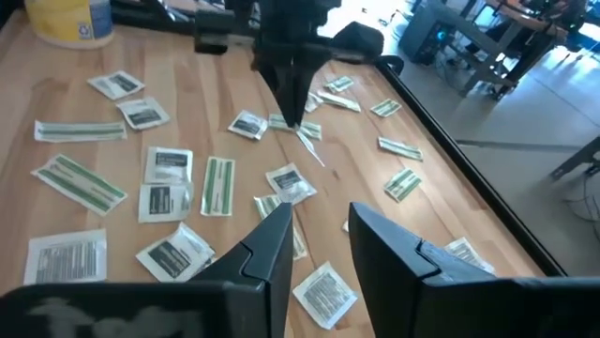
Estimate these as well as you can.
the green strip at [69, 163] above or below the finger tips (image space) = above
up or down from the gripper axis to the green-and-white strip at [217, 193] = down
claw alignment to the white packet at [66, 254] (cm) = left by 21.6, down by 11.1
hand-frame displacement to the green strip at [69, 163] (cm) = left by 26.0, down by 5.7, forward by 21.2
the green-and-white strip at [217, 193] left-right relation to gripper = left
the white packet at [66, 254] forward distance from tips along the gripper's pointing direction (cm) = 12.6
